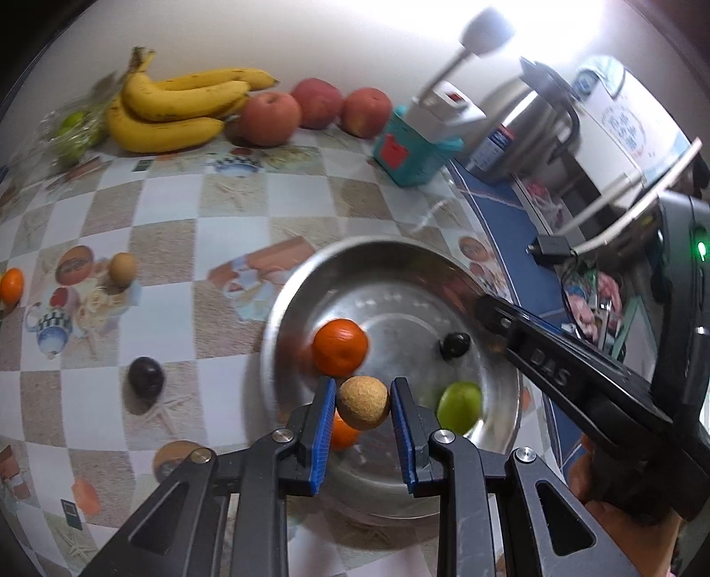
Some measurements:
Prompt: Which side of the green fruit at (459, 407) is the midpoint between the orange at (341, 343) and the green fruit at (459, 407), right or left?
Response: Left

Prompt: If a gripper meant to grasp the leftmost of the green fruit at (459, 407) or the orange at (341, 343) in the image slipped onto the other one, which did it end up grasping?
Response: The green fruit

